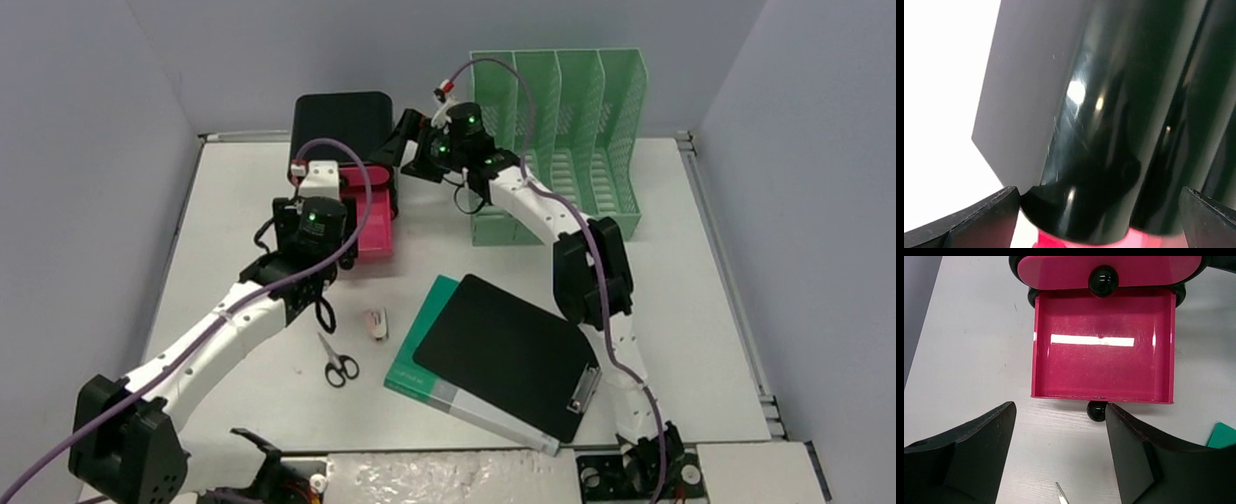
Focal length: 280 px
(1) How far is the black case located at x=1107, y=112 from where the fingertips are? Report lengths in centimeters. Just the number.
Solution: 5
